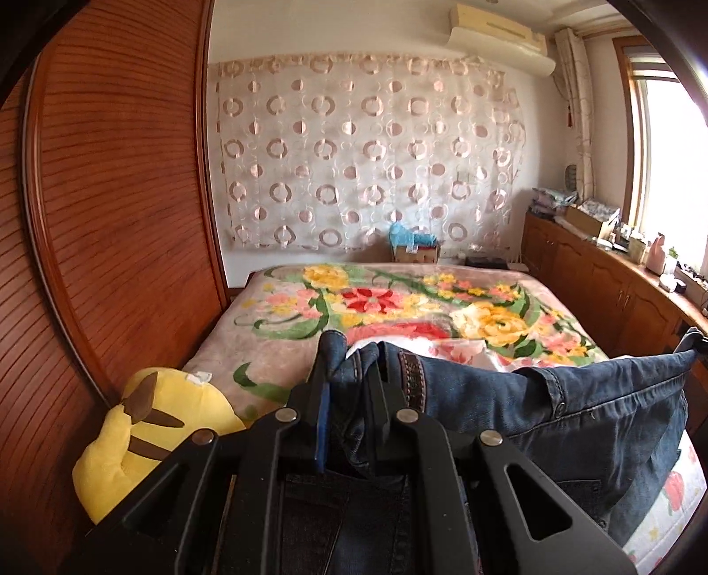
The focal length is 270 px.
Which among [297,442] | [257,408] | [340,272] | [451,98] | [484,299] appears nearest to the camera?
[297,442]

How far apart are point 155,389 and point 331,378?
0.405 metres

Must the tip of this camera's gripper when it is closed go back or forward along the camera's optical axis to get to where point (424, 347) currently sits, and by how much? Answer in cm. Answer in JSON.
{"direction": "forward", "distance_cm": 56.5}

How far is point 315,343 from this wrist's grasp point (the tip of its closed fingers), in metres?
0.659

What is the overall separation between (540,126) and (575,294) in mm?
1330

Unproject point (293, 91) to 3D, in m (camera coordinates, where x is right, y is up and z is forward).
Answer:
(-0.352, 1.358, 1.407)

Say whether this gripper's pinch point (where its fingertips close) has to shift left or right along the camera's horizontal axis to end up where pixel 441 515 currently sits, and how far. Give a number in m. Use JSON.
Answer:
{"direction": "right", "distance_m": 0.020}

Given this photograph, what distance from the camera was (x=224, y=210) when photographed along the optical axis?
1785 millimetres

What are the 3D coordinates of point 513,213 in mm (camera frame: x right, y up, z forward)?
(1294, 654, 1776)

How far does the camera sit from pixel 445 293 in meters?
1.102

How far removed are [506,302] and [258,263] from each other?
168.3 centimetres

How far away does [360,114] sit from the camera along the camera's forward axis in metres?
1.498

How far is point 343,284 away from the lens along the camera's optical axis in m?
1.146

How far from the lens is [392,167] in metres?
1.680

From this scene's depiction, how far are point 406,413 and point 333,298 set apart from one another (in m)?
0.980

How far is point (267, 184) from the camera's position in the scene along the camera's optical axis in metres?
1.713

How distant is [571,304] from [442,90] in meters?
1.668

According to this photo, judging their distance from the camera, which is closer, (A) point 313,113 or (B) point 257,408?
(B) point 257,408

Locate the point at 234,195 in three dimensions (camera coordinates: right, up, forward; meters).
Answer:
(-0.798, 0.727, 1.736)

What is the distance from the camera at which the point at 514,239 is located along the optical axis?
1.864m

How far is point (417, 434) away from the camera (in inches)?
2.70

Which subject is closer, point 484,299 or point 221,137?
point 484,299

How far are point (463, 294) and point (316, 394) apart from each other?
3.695ft

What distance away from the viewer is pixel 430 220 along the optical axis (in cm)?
184.5

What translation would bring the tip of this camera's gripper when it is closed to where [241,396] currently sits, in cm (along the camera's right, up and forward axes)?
(-23.5, -18.6, 42.0)

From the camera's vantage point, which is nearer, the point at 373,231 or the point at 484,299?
the point at 484,299

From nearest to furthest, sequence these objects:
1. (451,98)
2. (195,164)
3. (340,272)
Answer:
(195,164), (340,272), (451,98)
